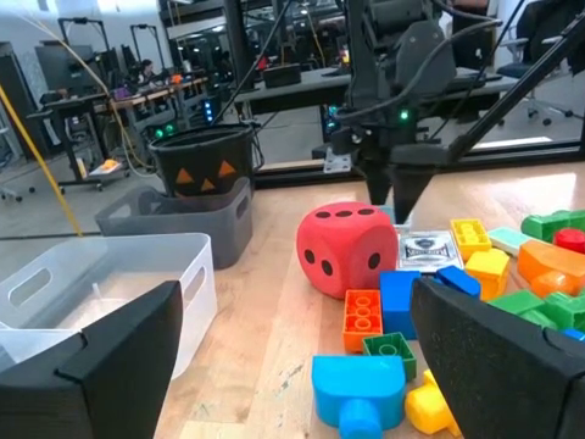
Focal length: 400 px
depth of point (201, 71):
4951mm
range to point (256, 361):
342mm
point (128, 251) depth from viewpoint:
436mm
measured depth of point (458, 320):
87mm
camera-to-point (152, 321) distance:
81mm
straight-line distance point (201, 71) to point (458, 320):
5359mm
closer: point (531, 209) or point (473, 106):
point (531, 209)
